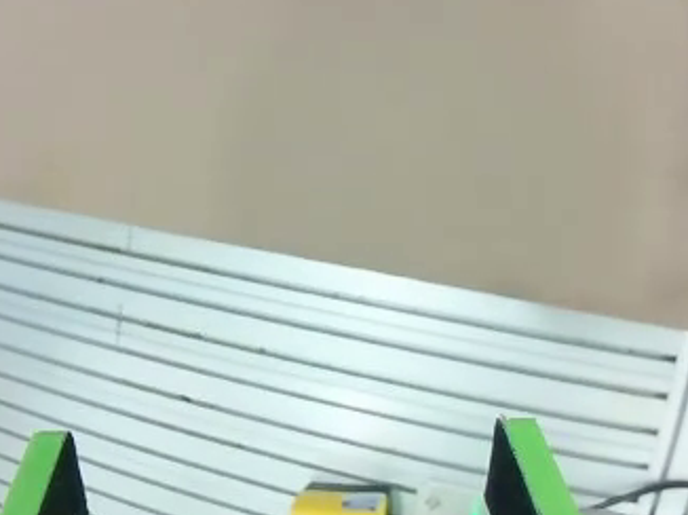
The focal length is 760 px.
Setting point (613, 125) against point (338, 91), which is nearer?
point (613, 125)

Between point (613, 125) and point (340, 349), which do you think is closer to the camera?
point (613, 125)

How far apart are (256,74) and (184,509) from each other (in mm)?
418

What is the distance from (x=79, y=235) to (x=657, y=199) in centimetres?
49.2

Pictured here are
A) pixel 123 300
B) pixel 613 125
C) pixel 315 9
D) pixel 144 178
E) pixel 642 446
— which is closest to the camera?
pixel 613 125

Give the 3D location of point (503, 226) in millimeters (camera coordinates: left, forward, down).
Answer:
(-95, 450, -18)

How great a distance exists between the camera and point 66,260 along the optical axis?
678 mm

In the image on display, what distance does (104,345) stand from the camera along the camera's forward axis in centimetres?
67.8

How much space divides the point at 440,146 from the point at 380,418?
261 mm

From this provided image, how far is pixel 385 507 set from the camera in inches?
23.55

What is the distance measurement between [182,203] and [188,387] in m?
0.225

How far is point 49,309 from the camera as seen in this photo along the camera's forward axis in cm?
68.9

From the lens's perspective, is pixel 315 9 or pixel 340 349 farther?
pixel 340 349

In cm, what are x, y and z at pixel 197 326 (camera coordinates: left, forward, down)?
(12.6, 65.2, 6.0)

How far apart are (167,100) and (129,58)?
4.2 centimetres

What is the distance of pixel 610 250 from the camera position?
0.436 m

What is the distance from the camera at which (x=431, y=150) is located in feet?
1.488

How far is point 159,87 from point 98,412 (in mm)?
346

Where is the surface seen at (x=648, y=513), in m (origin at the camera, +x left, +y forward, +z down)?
(-0.252, 0.573, 0.210)

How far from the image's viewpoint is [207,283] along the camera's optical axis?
64.4cm

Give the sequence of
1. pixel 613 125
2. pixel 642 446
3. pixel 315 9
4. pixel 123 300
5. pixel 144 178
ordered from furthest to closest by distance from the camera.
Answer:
1. pixel 123 300
2. pixel 642 446
3. pixel 144 178
4. pixel 315 9
5. pixel 613 125

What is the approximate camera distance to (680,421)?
56.3cm

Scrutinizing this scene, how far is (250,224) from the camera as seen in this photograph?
0.487 m
